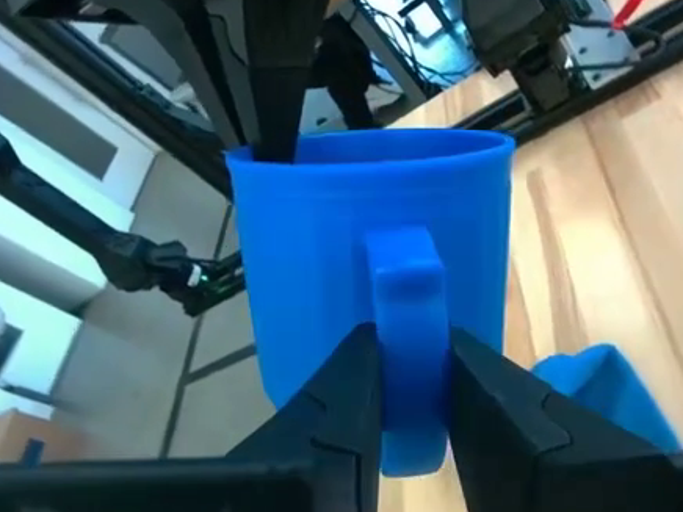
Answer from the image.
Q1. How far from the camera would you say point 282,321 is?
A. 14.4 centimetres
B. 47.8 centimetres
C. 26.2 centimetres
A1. A.

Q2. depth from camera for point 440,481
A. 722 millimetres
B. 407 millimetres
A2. B.

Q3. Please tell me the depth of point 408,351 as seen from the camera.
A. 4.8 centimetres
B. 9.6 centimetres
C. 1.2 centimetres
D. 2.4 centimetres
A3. B.

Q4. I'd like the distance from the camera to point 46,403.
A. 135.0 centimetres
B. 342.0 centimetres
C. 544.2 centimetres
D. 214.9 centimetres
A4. B.

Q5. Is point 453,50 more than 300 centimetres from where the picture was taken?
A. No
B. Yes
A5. A.

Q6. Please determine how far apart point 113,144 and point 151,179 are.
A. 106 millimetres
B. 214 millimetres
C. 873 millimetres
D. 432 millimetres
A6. D.

